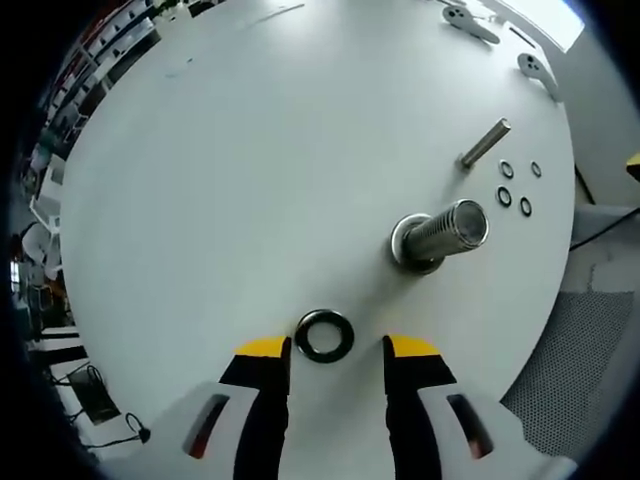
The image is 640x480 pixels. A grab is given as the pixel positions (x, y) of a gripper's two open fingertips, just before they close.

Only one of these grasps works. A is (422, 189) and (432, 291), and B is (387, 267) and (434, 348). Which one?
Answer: A

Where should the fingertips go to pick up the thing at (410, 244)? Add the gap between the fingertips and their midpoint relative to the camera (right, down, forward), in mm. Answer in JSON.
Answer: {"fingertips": [[423, 189], [459, 282]], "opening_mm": 50, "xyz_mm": [54, -4, 95]}

